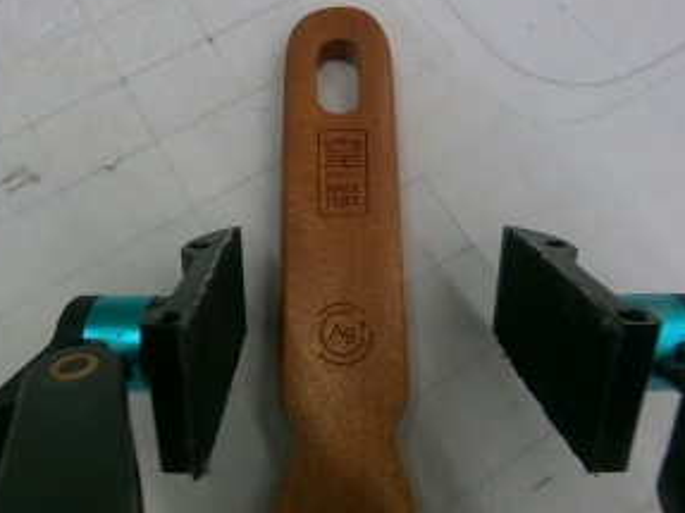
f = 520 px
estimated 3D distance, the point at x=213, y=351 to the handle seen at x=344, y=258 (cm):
3.7
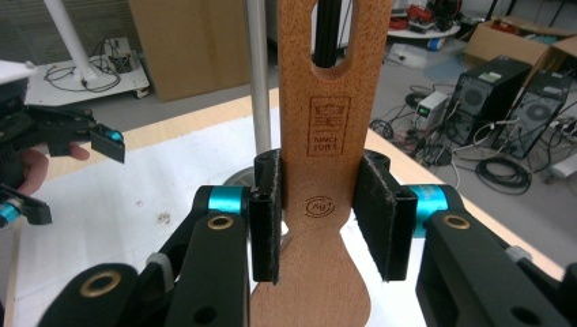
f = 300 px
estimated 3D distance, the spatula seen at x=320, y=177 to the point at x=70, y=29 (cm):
217.0
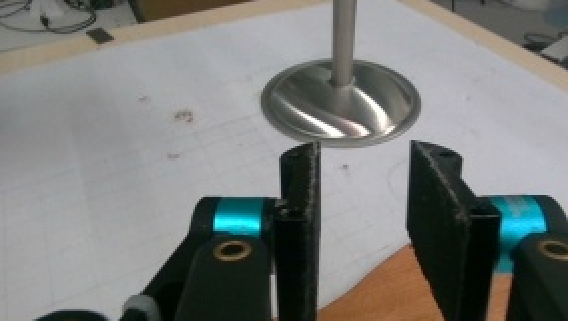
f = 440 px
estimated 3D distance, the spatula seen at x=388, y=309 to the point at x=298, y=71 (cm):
27.1
